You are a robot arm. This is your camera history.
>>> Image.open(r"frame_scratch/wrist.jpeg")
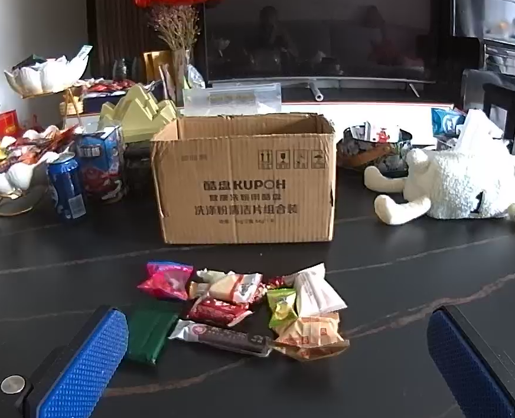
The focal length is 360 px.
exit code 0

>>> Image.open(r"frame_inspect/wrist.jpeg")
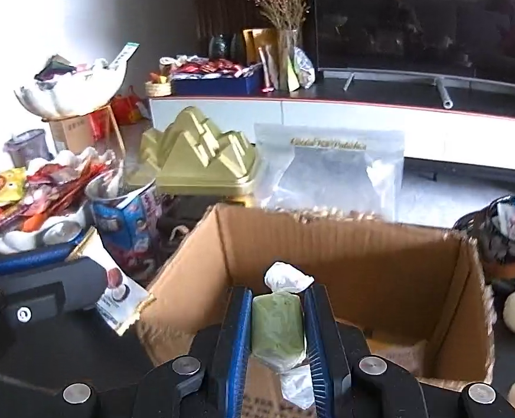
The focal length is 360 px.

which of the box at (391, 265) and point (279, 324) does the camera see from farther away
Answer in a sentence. The box at (391, 265) is the more distant one.
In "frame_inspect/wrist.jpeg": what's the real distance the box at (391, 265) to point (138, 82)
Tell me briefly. Best guess: 316.8cm.
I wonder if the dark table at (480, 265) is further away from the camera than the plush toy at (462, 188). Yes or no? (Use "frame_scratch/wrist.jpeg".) no
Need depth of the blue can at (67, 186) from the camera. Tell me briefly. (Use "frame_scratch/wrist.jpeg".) Close to 55.7cm.
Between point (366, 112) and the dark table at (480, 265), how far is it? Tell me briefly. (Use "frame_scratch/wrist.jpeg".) About 129.8cm apart.
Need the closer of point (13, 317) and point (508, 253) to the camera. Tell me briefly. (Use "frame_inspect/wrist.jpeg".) point (13, 317)
